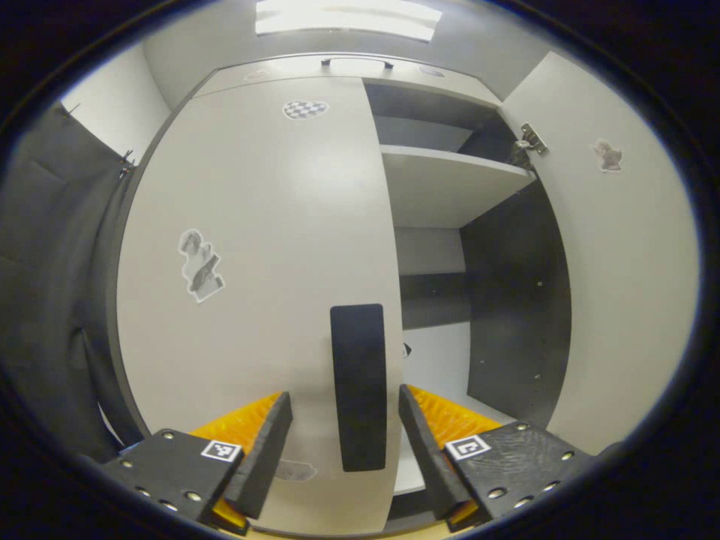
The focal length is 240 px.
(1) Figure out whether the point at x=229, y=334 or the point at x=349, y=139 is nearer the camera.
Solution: point at x=229, y=334
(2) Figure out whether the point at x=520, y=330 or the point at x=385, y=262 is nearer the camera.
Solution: point at x=385, y=262
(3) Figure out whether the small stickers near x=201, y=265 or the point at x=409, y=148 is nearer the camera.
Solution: small stickers near x=201, y=265
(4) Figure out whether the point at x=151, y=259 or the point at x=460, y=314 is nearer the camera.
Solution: point at x=151, y=259
